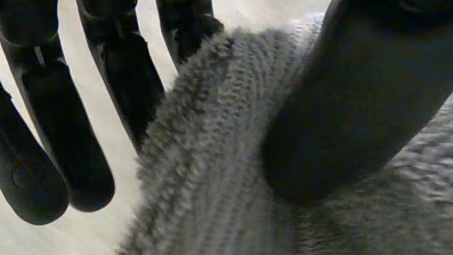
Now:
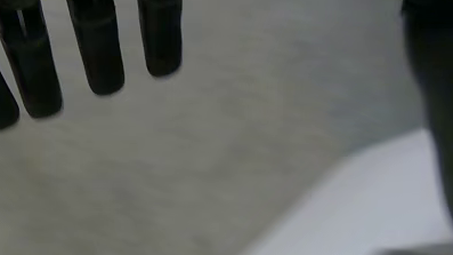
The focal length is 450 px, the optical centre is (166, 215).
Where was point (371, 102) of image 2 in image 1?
out of view
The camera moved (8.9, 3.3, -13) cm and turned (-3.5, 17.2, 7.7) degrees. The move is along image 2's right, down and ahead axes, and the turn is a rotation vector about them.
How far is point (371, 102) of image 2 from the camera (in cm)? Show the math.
Same point in image 1: out of view, so can't triangulate
Estimated depth ≈ 108.9 cm
